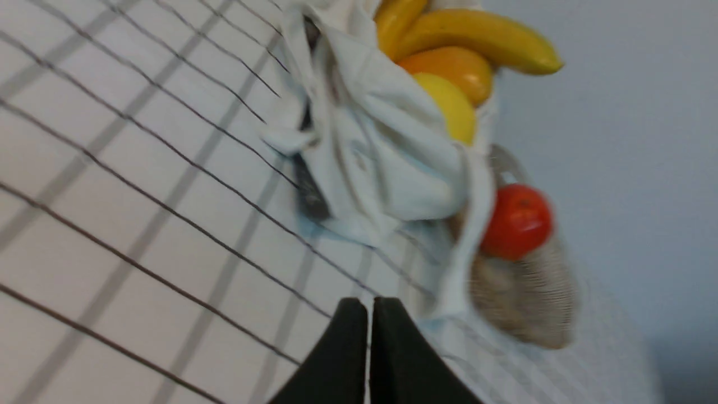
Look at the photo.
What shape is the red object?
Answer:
The red object is roundish.
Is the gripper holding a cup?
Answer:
No, it isn't.
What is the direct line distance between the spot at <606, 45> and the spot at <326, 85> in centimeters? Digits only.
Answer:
34.4
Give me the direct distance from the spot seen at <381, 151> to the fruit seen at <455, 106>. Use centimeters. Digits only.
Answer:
7.3
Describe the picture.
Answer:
A blurry, tilted view shows a white surface with dark grid lines, a crumpled pale cloth, and yellow, orange and red fruit-like items, with dark gripper tips at the bottom edge.
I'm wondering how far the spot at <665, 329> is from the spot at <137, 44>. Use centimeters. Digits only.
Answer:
92.4
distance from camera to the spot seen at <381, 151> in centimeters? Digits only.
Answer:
37.5
